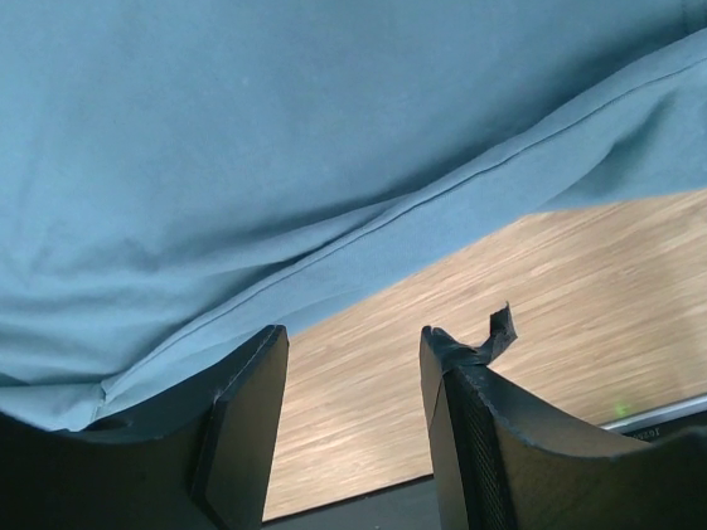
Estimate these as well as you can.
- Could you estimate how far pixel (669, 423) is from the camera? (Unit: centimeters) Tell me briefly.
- Estimated at 28.3 centimetres.
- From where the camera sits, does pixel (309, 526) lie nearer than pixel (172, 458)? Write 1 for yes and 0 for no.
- 0
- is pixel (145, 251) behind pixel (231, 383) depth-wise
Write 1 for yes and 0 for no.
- 1
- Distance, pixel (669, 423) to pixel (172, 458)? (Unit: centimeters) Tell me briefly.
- 31.3 centimetres
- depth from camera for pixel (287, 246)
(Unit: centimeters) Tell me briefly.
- 25.4 centimetres from the camera.
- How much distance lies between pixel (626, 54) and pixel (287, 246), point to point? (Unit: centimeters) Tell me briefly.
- Approximately 16.9 centimetres.
